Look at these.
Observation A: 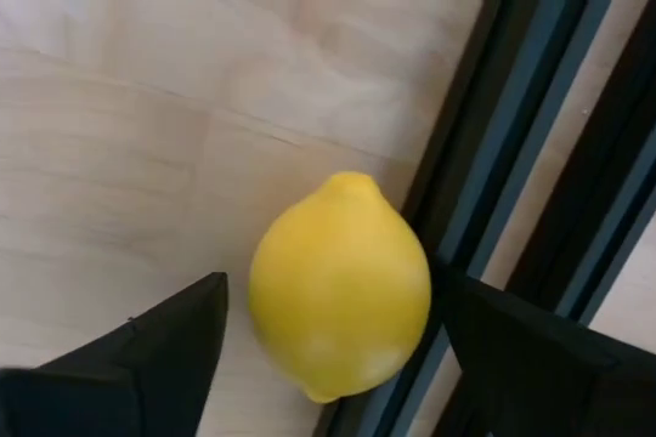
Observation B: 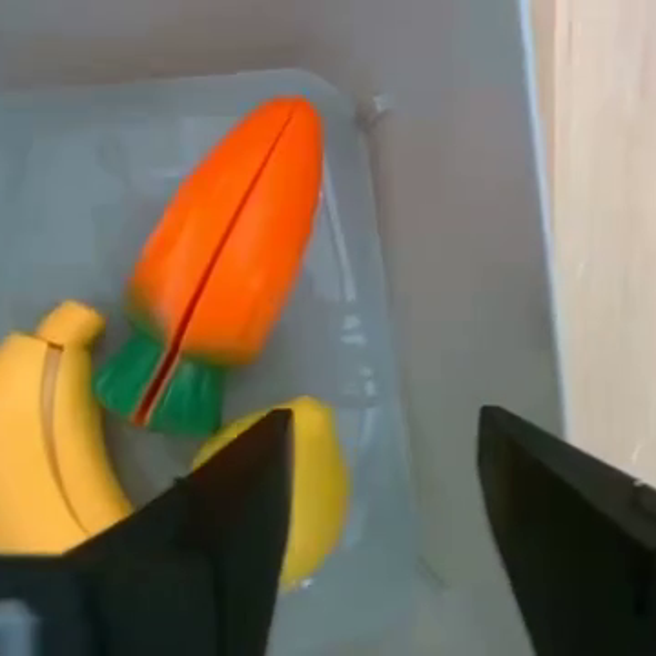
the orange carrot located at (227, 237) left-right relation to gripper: left
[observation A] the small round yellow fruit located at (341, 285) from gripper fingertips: 2.5 centimeters
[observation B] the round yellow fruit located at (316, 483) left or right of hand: left
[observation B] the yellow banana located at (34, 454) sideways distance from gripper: 7.4 centimeters to the left
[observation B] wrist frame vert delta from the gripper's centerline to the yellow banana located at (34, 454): 1.4 centimeters down
